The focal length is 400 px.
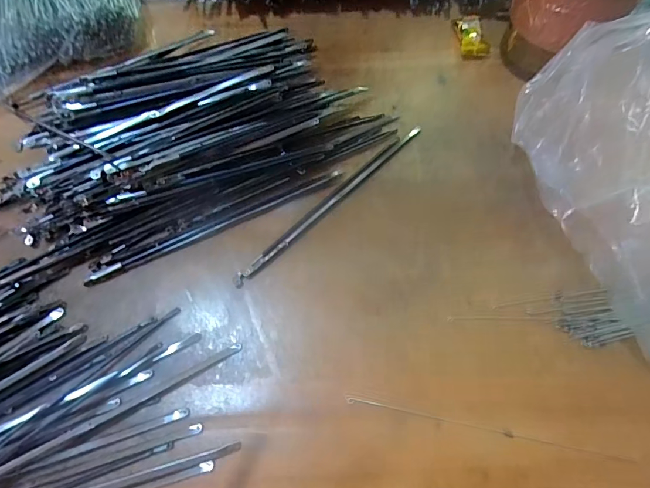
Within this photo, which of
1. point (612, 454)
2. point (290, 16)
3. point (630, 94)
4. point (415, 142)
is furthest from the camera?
point (290, 16)

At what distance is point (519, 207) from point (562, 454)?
0.16m

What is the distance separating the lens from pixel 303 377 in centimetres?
25.1

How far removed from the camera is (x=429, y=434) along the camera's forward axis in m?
0.24

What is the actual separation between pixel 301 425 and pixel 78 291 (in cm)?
17.4

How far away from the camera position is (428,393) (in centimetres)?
24.6

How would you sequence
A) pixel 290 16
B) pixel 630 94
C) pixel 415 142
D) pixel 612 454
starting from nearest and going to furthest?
pixel 612 454
pixel 630 94
pixel 415 142
pixel 290 16

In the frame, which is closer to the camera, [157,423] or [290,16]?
[157,423]

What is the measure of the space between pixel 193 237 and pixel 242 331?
3.05 inches

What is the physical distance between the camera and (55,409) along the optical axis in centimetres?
23.5

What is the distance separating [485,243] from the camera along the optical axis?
284 millimetres

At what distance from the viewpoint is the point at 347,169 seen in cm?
30.8

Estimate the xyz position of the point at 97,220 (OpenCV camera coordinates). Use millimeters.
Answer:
(-159, -17, 280)

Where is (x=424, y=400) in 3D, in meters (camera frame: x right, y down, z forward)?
(0.061, 0.096, 0.245)

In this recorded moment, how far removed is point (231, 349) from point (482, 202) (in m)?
0.21

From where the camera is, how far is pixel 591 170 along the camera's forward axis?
0.25 m

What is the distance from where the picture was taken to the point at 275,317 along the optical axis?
0.27 m

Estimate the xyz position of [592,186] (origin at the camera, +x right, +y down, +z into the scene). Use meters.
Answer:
(0.166, -0.035, 0.248)

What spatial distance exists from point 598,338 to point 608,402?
0.125 ft

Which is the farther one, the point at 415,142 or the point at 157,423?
the point at 415,142

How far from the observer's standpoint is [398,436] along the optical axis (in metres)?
0.24

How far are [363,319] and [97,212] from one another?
0.648 feet

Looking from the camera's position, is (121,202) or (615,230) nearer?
(615,230)
